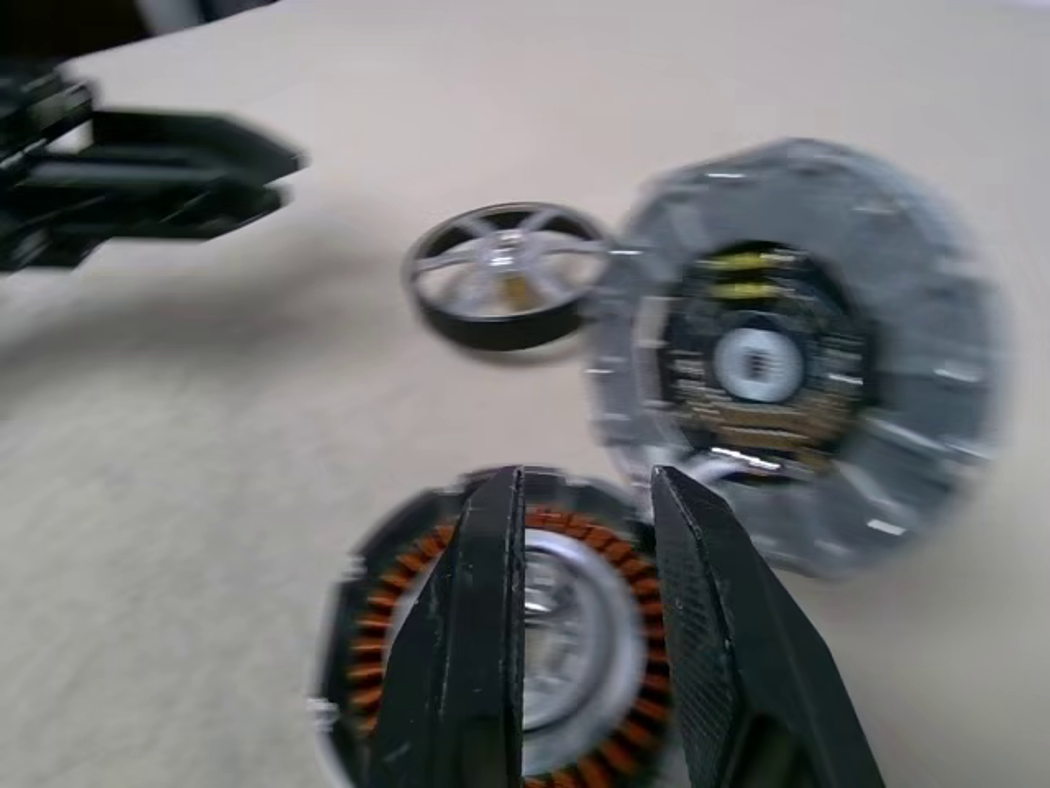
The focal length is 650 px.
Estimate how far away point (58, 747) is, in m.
0.159
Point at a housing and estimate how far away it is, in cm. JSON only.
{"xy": [340, 637], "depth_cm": 14.8}
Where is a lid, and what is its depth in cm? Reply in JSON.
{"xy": [789, 353], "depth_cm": 13.0}
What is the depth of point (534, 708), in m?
0.132
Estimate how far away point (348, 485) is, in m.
0.212
